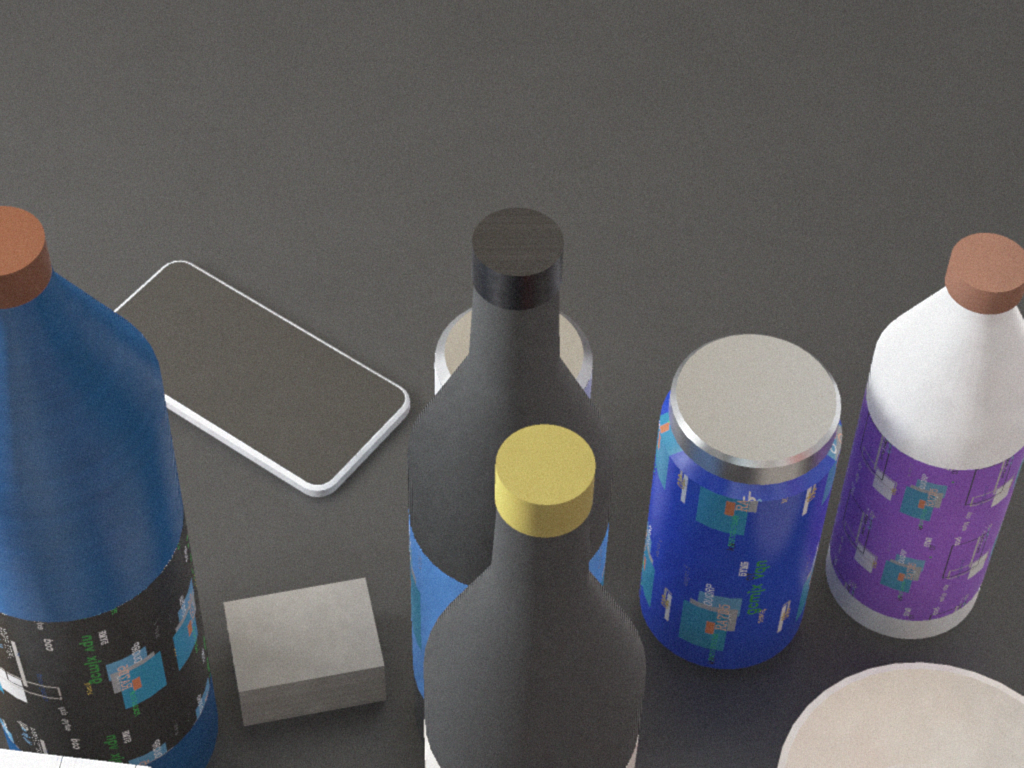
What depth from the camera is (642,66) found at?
3.965ft

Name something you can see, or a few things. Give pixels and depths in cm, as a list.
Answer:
- bottle (935, 450): 87.8 cm

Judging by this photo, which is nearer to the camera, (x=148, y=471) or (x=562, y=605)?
(x=562, y=605)

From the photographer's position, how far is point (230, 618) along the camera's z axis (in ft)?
3.119

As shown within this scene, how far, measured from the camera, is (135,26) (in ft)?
4.003

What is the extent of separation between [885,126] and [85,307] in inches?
22.49

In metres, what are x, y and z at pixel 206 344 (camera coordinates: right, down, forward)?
(-0.147, -0.019, 1.071)

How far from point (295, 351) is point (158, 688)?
25.0cm

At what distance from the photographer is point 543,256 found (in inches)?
28.29

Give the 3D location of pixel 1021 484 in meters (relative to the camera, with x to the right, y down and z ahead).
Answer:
(0.238, 0.047, 1.038)

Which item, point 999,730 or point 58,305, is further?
point 999,730

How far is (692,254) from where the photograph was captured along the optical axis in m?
1.124

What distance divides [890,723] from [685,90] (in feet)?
1.320

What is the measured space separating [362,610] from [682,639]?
13.9 centimetres

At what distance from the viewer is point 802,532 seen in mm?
898

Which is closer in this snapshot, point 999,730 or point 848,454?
point 999,730

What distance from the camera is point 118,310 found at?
1.083 meters

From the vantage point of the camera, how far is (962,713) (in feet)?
3.075
